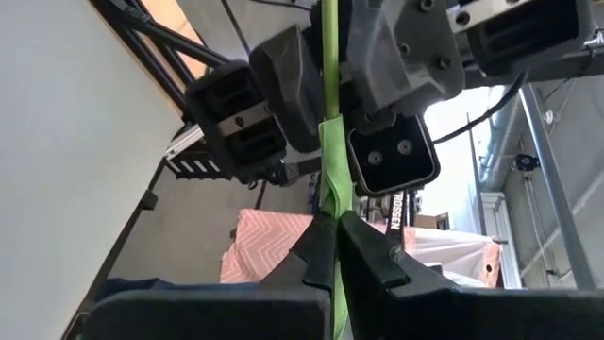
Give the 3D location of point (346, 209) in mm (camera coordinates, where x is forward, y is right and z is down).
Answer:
(101, 14, 12)

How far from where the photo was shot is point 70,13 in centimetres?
42.4

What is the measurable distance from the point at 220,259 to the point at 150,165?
147.9cm

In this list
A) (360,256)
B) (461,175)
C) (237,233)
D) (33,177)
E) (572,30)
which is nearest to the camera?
(360,256)

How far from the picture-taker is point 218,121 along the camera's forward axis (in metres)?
0.186

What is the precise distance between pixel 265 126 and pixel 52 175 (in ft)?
1.263

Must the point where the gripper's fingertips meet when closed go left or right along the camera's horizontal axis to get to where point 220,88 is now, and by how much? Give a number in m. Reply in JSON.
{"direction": "left", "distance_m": 0.058}

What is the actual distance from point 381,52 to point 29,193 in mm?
466

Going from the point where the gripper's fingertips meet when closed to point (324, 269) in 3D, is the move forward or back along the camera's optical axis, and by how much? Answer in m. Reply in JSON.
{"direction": "back", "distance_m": 0.045}

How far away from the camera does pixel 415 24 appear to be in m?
0.138

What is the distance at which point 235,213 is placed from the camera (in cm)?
205.4

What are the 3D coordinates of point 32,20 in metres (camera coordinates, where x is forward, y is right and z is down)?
(0.385, -0.345, -0.194)

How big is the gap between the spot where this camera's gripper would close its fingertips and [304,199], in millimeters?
3117

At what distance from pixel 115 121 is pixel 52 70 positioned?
10.4 centimetres

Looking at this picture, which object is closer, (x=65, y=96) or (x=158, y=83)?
(x=65, y=96)

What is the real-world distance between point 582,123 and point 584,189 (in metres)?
0.689

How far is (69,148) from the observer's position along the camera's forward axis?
1.394 feet

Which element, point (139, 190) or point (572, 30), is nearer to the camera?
point (572, 30)

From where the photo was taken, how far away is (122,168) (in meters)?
0.497

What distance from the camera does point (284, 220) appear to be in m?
2.052

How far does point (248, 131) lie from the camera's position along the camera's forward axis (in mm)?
188

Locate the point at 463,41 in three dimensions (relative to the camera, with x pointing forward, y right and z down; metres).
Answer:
(0.152, 0.080, -0.066)

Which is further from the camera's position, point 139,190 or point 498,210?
point 498,210

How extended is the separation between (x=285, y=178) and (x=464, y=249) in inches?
64.94

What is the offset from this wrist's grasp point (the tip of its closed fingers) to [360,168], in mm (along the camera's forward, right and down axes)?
(88, 26, -22)

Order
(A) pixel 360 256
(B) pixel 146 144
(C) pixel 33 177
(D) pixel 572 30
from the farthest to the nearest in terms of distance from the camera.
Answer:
(B) pixel 146 144 > (C) pixel 33 177 > (D) pixel 572 30 > (A) pixel 360 256

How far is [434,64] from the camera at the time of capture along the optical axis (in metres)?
0.142
